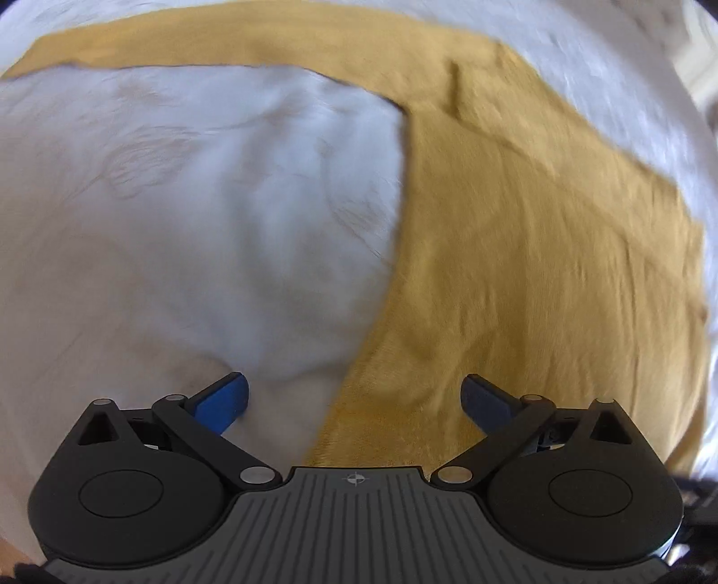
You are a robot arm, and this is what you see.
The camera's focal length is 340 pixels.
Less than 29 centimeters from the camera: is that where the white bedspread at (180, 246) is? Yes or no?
yes

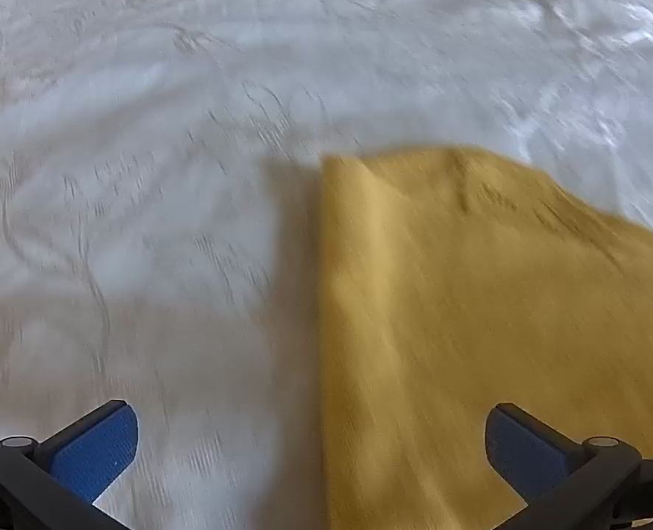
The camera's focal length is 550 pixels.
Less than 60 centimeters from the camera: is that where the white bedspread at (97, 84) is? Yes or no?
yes

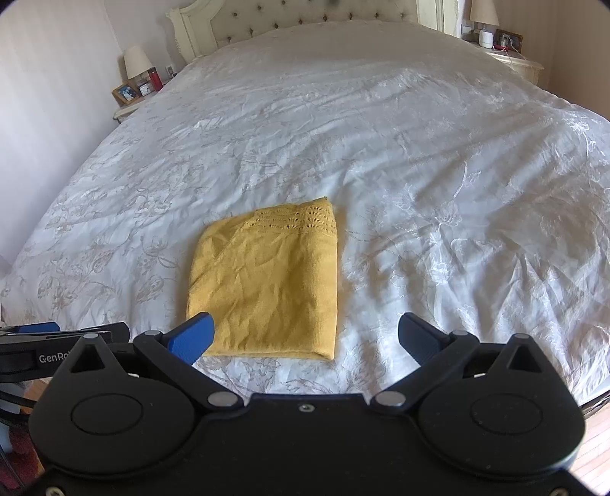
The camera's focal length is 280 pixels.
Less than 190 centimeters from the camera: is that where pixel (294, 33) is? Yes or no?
yes

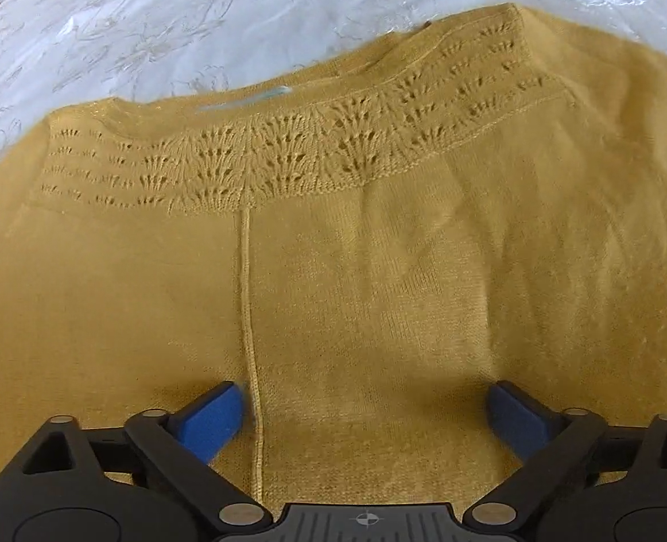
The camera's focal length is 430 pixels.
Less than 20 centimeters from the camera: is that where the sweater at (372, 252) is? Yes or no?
yes

